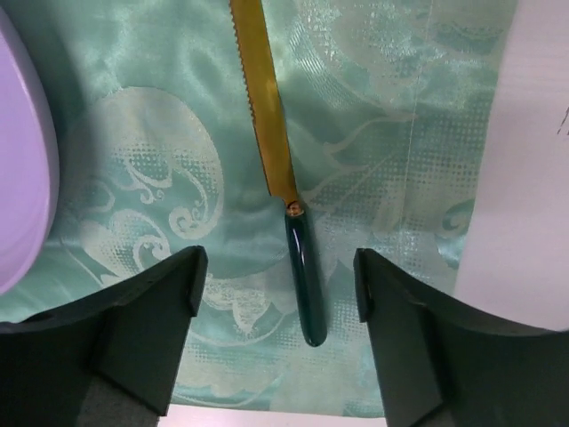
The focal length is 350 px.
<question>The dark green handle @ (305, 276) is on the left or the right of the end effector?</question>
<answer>right</answer>
